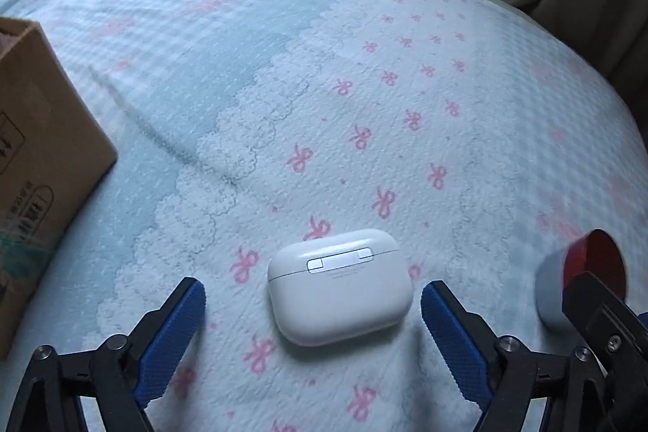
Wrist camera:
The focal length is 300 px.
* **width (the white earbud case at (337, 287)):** 56 mm
